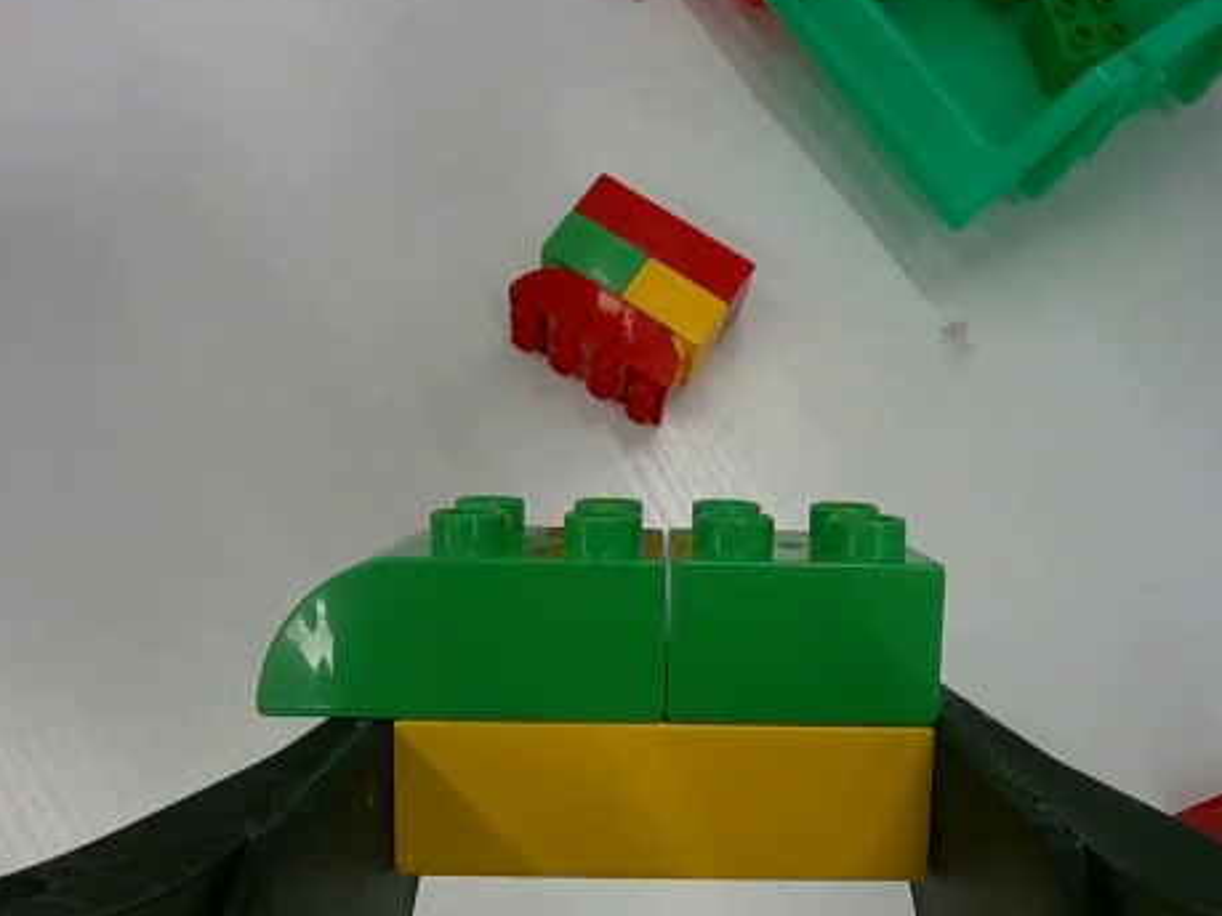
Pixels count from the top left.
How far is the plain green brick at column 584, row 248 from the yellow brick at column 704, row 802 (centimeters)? I get 26.6 centimeters.
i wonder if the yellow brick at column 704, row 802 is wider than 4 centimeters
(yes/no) No.
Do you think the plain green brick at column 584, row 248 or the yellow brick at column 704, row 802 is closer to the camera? I'd say the yellow brick.
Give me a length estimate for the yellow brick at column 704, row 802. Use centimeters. close to 6.3 centimeters
